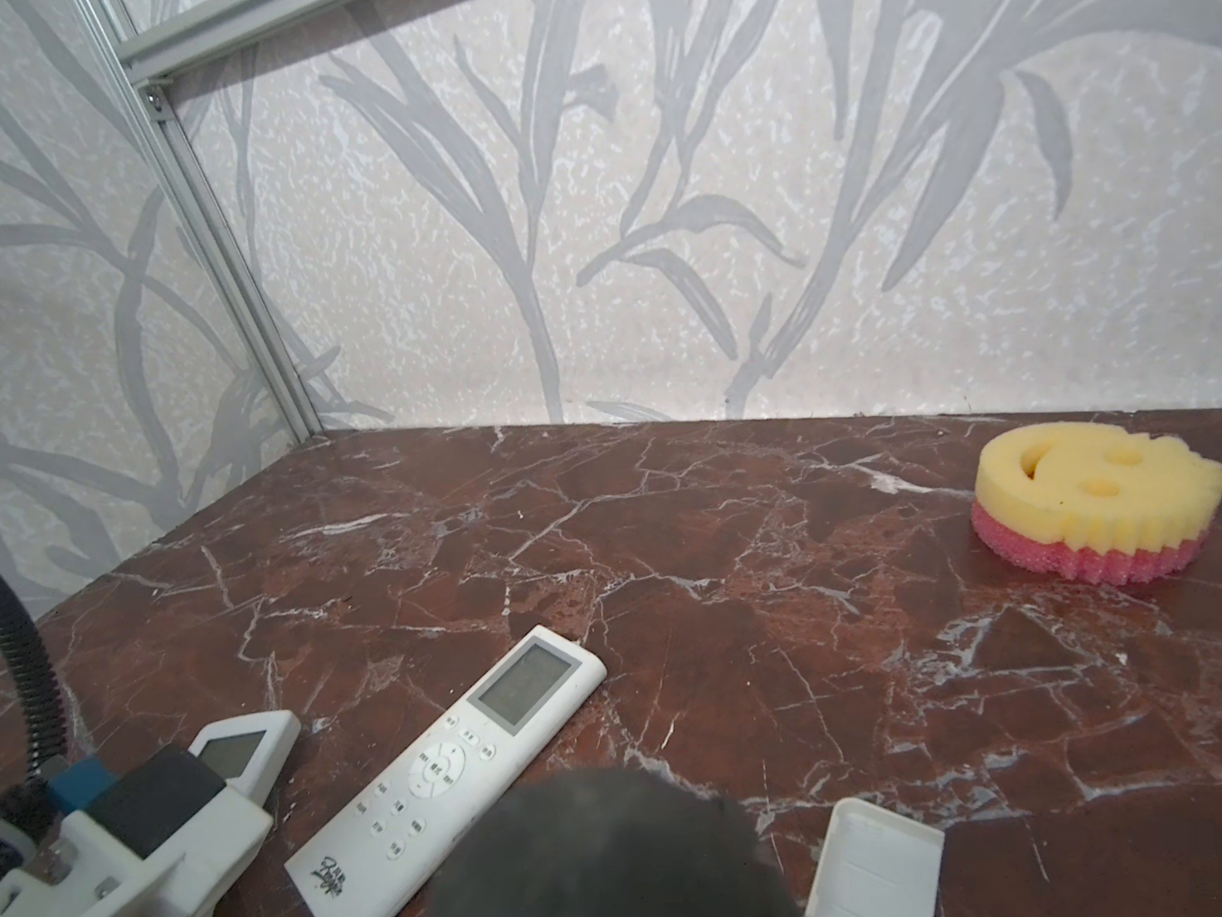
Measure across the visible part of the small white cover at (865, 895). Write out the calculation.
Physical span: about 4.1 cm
Edges: (812, 889), (935, 905)
Span in pixels = sqrt((935 - 812)^2 + (905 - 889)^2) = 124 px
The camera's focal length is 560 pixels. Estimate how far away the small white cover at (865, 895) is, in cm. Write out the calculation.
Depth = focal length * physical span / span in pixels = 560 * 4.1 / 124 = 18.5 cm
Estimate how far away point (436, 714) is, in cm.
31.0
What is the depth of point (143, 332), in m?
0.625
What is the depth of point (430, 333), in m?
0.655
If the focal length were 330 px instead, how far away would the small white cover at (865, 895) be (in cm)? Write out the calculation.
Depth = focal length * physical span / span in pixels = 330 * 4.1 / 124 = 10.9 cm
